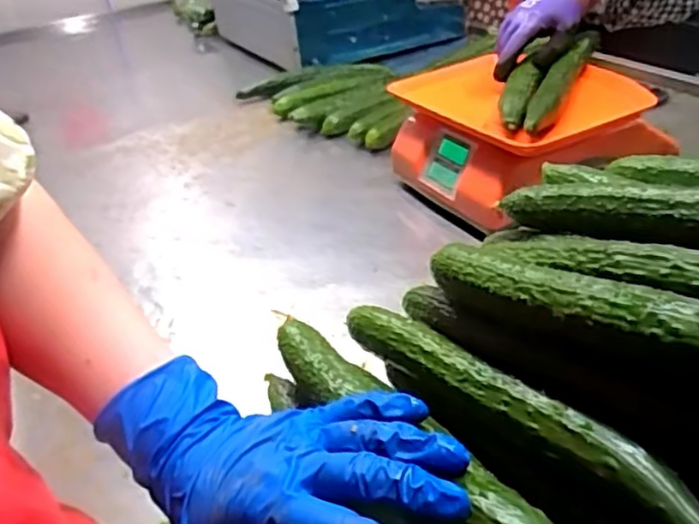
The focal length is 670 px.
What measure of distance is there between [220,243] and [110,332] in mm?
497

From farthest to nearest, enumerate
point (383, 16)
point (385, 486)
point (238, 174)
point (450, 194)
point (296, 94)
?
point (383, 16)
point (296, 94)
point (238, 174)
point (450, 194)
point (385, 486)

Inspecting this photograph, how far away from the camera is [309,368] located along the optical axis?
40.0cm

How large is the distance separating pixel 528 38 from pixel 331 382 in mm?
624

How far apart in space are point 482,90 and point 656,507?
696 mm

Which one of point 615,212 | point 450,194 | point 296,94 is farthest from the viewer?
point 296,94

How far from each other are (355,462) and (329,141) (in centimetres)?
89.0

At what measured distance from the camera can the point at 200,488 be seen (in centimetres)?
32.4

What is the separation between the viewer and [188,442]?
1.136 ft

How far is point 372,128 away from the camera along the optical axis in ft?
3.488

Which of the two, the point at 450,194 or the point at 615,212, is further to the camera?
the point at 450,194

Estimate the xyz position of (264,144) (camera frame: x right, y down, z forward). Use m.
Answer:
(-0.146, -0.203, 1.171)

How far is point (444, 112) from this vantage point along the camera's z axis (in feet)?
2.696

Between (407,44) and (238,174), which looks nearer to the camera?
(238,174)

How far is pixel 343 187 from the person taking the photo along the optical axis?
3.206 ft

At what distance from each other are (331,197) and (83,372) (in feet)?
2.010

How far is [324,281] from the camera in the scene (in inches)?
29.30

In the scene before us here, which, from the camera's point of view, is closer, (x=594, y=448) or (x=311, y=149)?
(x=594, y=448)

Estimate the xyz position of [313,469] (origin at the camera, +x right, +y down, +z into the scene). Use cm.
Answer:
(-1.6, 9.5, 30.7)

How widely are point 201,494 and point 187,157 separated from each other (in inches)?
34.90

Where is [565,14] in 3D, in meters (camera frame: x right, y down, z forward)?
(0.269, -0.307, 0.822)

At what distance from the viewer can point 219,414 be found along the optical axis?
1.183 ft

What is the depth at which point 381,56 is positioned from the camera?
1.489m
